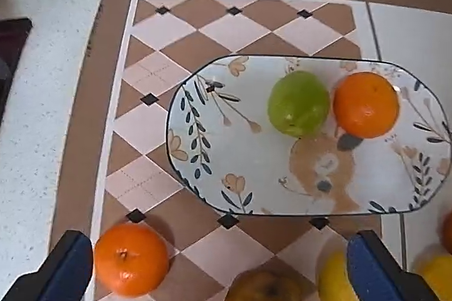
With image x growing to the right, if the target is the orange near column 366, row 104 and the gripper is at the green fruit near column 297, row 102, is the error (target x minus gripper x) negative or positive? -> positive
A person stands in front of the camera, facing it. Which of their hands, left or right, is nearer to the green fruit near column 297, row 102? -> left
